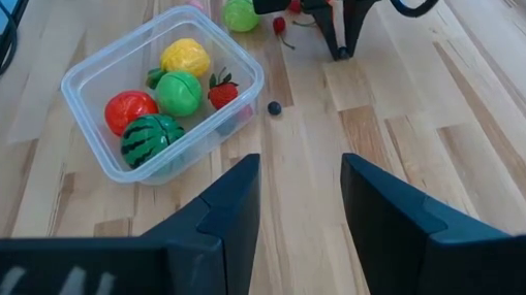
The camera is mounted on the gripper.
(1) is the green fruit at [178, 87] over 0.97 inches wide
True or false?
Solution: true
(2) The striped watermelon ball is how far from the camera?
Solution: It's 12.7 inches away.
